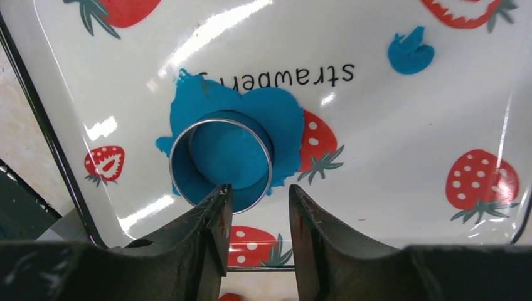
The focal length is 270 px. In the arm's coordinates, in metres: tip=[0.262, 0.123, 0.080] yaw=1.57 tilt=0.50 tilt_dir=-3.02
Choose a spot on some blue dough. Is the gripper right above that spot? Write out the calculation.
Blue dough: pixel (411, 54)
Where the gripper would land: (264, 160)
Offset right in the image ≈ 0.096 m
Offset up in the image ≈ 0.069 m
Image right, in the arm's axes = (cos(yaw), sin(yaw)) = (cos(1.57), sin(1.57)) = (0.001, 1.000)
Image up, in the arm's axes = (-sin(yaw), cos(yaw)) = (-1.000, 0.001)
Move = offset right · image right + offset up · image up = 0.096 · (0.001, 1.000) + 0.069 · (-1.000, 0.001) = (-0.069, 0.096) m
Goal = tip + move = (0.262, 0.123) + (-0.069, 0.096) = (0.193, 0.219) m
Length of the move = √((-0.069)² + 0.096²) = 0.118 m
Lined up (within 0.02 m)? 0.118 ≥ 0.02, so no
